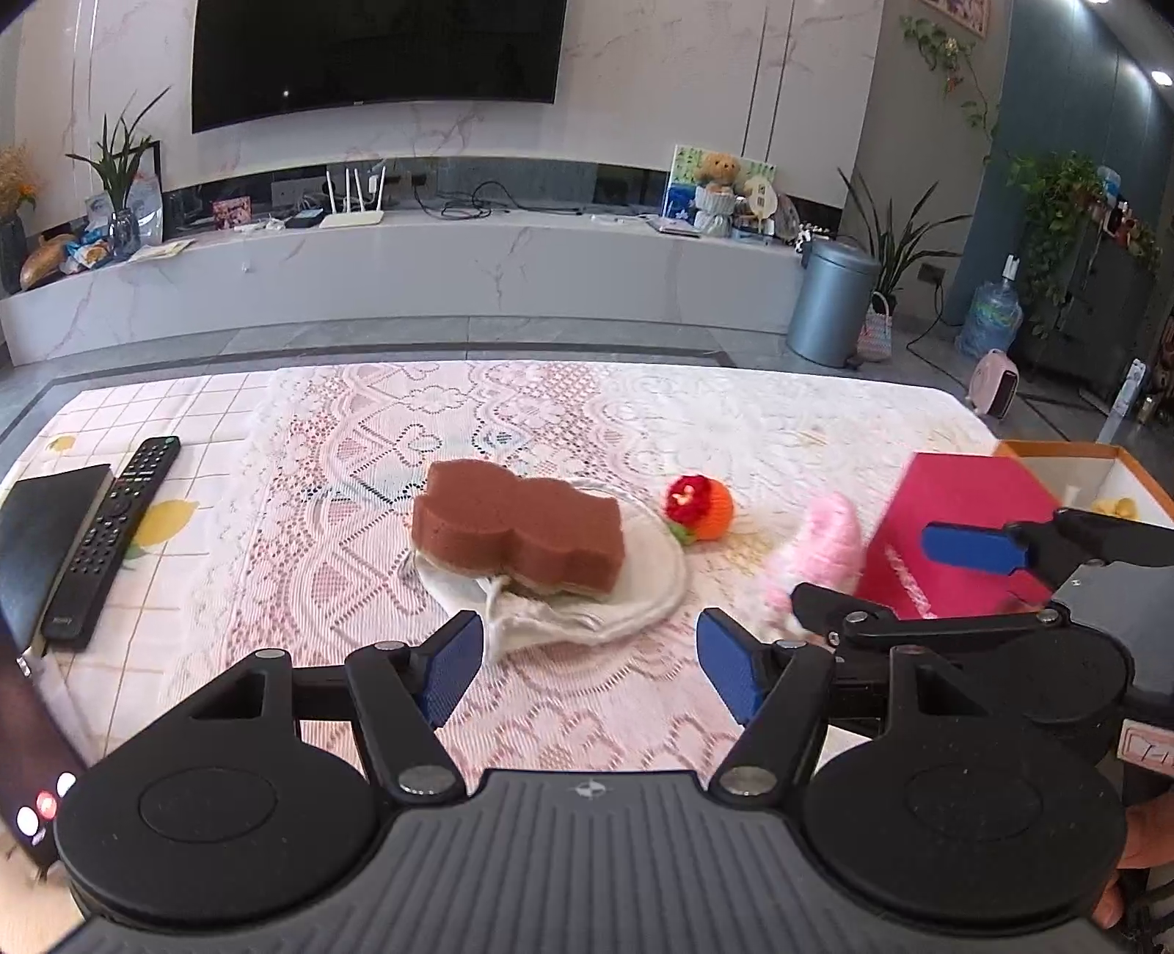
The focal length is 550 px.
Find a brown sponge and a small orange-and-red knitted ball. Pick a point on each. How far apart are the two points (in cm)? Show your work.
Brown sponge: at (478, 521), depth: about 28.1 cm
Small orange-and-red knitted ball: at (698, 505), depth: about 33.8 cm
Difference across the image: about 12.6 cm
Depth difference = 33.8 - 28.1 = 5.7 cm
Total distance = sqrt(difference across the image^2 + depth difference^2) = sqrt(12.6^2 + 5.7^2) = 13.8 cm
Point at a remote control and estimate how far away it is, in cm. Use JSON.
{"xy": [116, 534], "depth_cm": 28.4}
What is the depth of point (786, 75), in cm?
140.5
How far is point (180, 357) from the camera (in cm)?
133.5
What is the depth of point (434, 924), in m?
0.039
